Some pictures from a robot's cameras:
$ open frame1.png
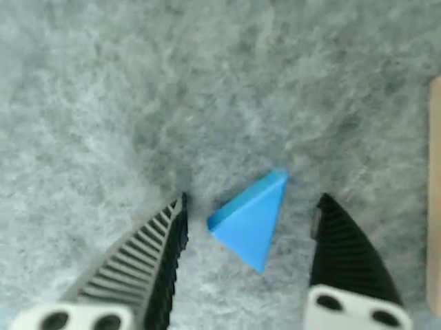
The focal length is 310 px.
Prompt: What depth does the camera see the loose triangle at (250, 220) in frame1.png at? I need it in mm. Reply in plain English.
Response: From the lens, the loose triangle at (250, 220) in frame1.png is about 113 millimetres away.

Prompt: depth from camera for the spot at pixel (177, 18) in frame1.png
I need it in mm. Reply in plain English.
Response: The estimated depth of the spot at pixel (177, 18) in frame1.png from the camera is 86 millimetres.

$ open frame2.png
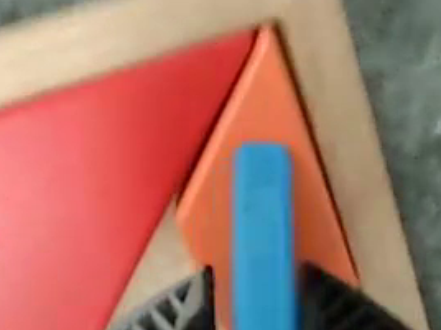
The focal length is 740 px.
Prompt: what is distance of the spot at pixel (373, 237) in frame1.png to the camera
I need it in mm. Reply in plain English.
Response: Measured from the camera, the spot at pixel (373, 237) in frame1.png is 132 millimetres away.

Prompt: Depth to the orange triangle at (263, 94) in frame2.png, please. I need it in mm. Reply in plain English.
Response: From the look of it, the orange triangle at (263, 94) in frame2.png is 117 millimetres from the camera.

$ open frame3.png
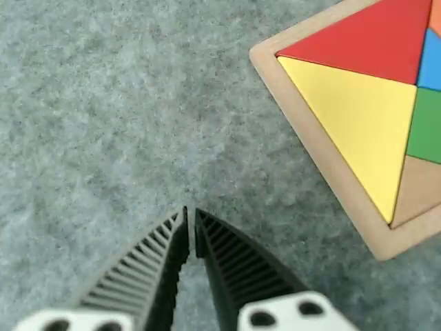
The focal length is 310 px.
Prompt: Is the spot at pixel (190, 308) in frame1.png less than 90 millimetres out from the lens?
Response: No

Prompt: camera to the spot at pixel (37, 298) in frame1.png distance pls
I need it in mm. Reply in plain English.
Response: From the lens, the spot at pixel (37, 298) in frame1.png is about 137 millimetres away.

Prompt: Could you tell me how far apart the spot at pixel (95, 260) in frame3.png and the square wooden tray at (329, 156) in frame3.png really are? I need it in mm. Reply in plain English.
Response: The actual distance between the spot at pixel (95, 260) in frame3.png and the square wooden tray at (329, 156) in frame3.png is close to 120 millimetres.

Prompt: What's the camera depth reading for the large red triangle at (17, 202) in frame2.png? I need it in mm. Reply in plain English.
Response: The depth at the large red triangle at (17, 202) in frame2.png is 120 millimetres.

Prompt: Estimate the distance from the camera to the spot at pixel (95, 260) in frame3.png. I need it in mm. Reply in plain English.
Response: Along the camera's viewing axis, the spot at pixel (95, 260) in frame3.png is 147 millimetres out.

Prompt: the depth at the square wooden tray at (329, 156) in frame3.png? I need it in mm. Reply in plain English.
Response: The camera is separated from the square wooden tray at (329, 156) in frame3.png by 145 millimetres.

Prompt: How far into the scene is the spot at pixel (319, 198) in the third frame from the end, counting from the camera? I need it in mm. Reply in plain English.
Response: The spot at pixel (319, 198) in the third frame from the end appears at a camera distance of 119 millimetres.

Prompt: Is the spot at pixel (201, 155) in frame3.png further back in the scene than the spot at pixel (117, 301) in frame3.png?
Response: Yes

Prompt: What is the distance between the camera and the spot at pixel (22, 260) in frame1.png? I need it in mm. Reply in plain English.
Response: Along the camera's viewing axis, the spot at pixel (22, 260) in frame1.png is 125 millimetres out.

